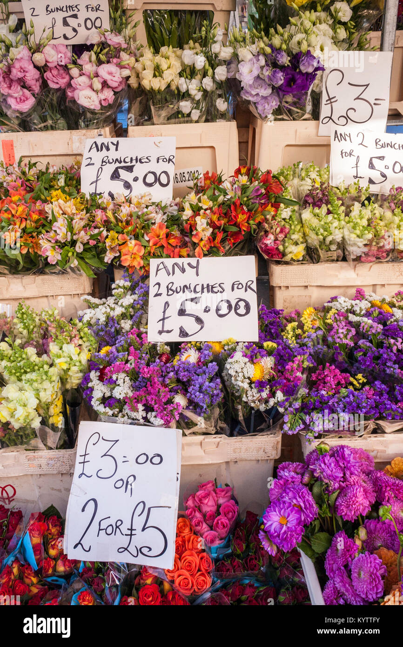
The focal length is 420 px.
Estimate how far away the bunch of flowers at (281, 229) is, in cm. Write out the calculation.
Endpoints: (282, 203), (282, 261)
True size ≈ 20.9 cm
Size in the image = 261 - 203 = 58 px
Distance = focal length * true size / size in the image = 420 * 20.9 / 58 = 151.3 cm
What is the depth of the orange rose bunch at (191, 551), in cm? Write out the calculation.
Endpoints: (190, 523), (174, 587)
True size ≈ 17.8 cm
Size in the image = sqrt((190 - 174)^2 + (587 - 523)^2) = 66 px
Distance = focal length * true size / size in the image = 420 * 17.8 / 66 = 113.3 cm
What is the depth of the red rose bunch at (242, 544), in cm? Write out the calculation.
Endpoints: (255, 514), (222, 577)
True size ≈ 20.4 cm
Size in the image = sqrt((255 - 222)^2 + (577 - 514)^2) = 71 px
Distance = focal length * true size / size in the image = 420 * 20.4 / 71 = 120.7 cm
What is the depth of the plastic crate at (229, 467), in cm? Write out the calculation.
Endpoints: (181, 454), (280, 454)
True size ≈ 32.6 cm
Size in the image = 280 - 181 = 99 px
Distance = focal length * true size / size in the image = 420 * 32.6 / 99 = 138.3 cm
